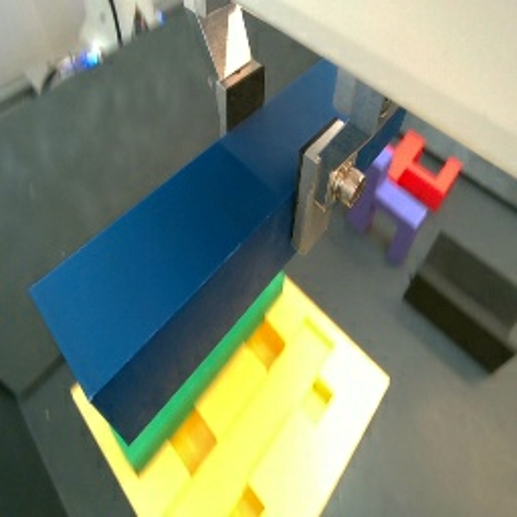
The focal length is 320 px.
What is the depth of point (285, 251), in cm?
15.7
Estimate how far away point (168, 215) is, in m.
0.124
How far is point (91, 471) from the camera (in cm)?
33.2
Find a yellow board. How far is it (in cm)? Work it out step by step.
Location: (279, 427)
Opposite edges: (121, 488), (372, 361)
Size in the image = √((372 − 121)² + (488 − 361)²) = 281 px
Physical size ≈ 25.8 cm
Depth = focal length × physical size / size in the image = 320 × 25.8 / 281 = 29.4 cm
